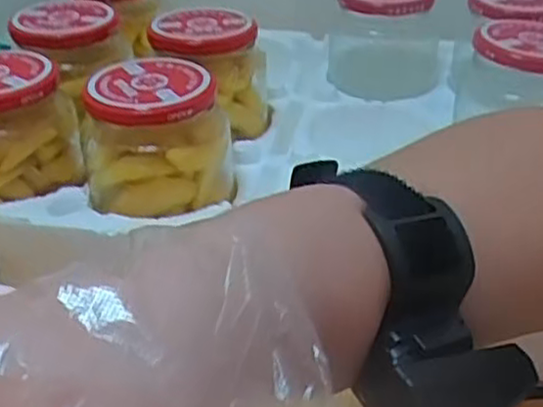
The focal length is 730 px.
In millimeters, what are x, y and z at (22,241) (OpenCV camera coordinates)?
(-136, 21, 403)

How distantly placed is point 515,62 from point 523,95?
28mm

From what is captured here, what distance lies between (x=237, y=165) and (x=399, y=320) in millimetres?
236

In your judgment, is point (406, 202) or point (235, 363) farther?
point (406, 202)

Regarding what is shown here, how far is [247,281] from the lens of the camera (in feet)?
0.624

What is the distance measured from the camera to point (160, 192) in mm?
397

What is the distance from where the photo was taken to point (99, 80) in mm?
399

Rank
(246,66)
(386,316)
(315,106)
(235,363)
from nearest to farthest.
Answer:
(235,363)
(386,316)
(246,66)
(315,106)

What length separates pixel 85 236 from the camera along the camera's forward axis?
0.391 metres

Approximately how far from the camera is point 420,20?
53.1 cm

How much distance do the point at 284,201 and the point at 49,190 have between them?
0.743 ft

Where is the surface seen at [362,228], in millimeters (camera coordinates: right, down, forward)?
(30, 8, 236)

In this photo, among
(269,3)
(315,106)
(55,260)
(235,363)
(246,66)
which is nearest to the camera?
(235,363)

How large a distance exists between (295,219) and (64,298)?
9.5 cm

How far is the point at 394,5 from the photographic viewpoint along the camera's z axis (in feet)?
1.696

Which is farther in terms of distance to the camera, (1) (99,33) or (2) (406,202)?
(1) (99,33)

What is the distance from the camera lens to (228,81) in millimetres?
468

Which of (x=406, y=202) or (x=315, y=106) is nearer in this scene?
(x=406, y=202)

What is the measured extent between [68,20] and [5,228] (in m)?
0.163

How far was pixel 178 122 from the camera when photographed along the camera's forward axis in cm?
38.6

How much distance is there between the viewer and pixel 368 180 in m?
0.262

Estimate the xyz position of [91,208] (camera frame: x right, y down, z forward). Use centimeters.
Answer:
(-10.0, 0.3, 40.9)

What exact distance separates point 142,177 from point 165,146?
0.069 ft
